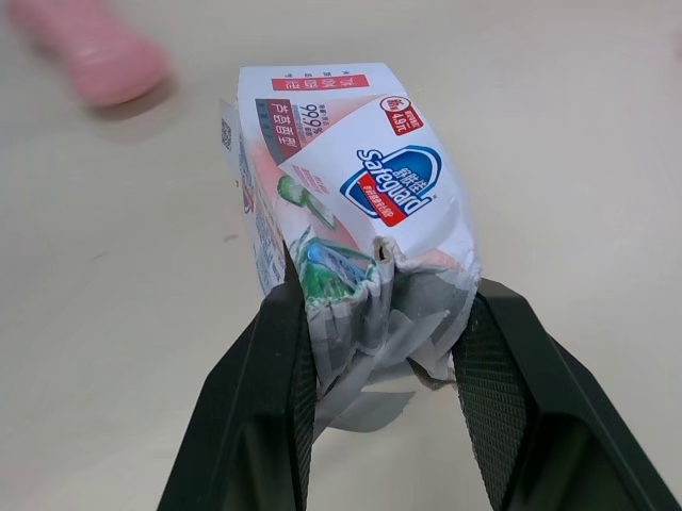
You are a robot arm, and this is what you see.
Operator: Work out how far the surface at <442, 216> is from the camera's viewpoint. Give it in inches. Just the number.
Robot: 3.2
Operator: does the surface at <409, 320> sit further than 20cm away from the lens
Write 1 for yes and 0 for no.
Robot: 0
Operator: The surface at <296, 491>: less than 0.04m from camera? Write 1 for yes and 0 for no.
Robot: 0
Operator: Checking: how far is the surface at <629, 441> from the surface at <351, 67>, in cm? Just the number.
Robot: 12.7
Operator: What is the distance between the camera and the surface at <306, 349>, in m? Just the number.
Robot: 0.068
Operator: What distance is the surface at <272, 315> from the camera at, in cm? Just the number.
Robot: 6.9
